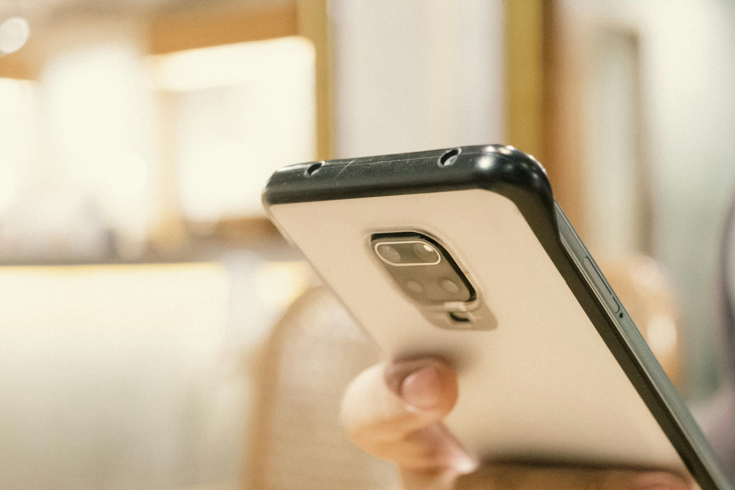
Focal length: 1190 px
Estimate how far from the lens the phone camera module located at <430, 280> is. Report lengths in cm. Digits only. 31.1
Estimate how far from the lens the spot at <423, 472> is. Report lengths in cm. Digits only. 39.7
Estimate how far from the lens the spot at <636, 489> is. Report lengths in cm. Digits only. 33.4
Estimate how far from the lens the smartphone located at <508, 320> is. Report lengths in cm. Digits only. 31.1
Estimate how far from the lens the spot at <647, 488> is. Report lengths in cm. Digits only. 33.2
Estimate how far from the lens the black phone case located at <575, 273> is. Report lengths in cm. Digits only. 27.9
